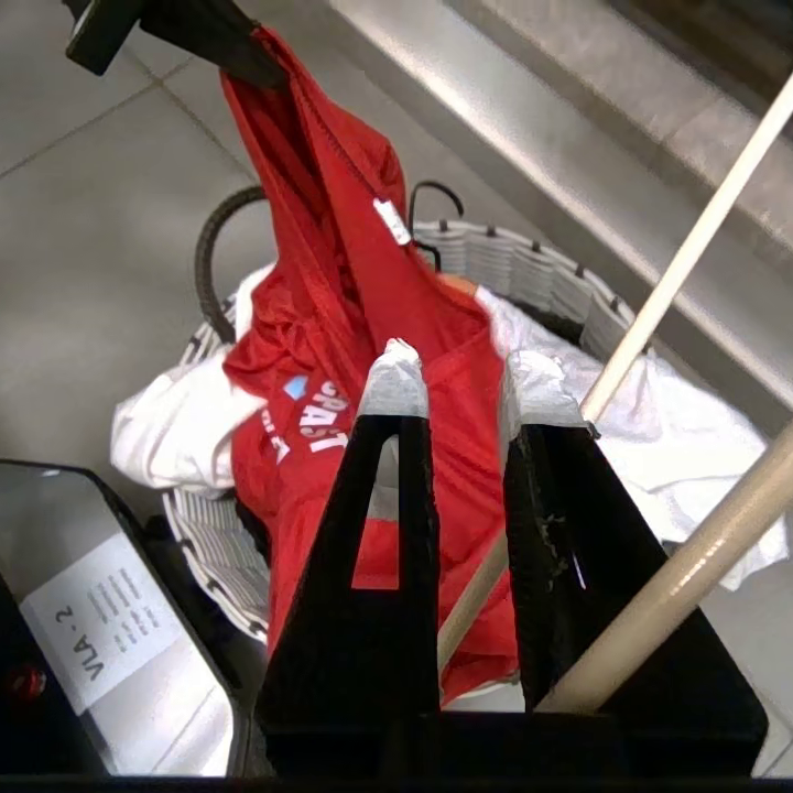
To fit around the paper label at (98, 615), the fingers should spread 9.7 centimetres.
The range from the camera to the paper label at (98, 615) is 55.6 centimetres.
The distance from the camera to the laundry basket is 59.2 centimetres.
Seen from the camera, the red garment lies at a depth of 36.0 centimetres.
